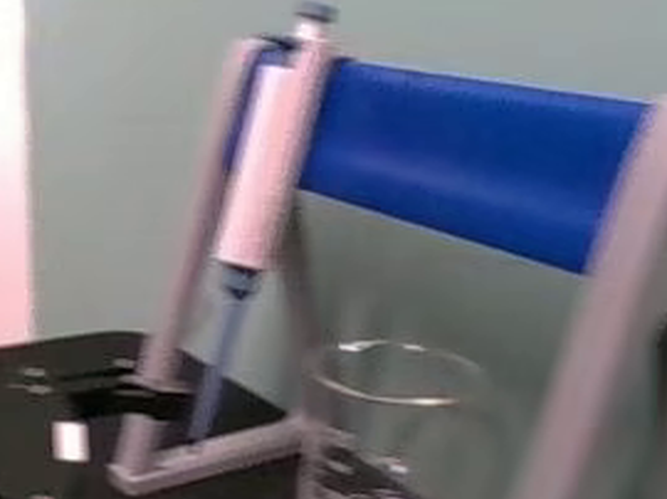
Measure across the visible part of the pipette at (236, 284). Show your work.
True size: about 23.0 cm
Endpoints: (197, 439), (309, 6)
Apparent size = sqrt((309 - 197)^2 + (439 - 6)^2) = 447 px
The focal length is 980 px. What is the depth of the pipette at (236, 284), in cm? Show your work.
Depth = focal length * true size / apparent size = 980 * 23.0 / 447 = 50.4 cm
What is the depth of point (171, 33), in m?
0.78
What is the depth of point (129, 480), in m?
0.60
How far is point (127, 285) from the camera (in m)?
0.92
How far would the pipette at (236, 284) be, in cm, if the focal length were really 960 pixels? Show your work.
Depth = focal length * true size / apparent size = 960 * 23.0 / 447 = 49.4 cm
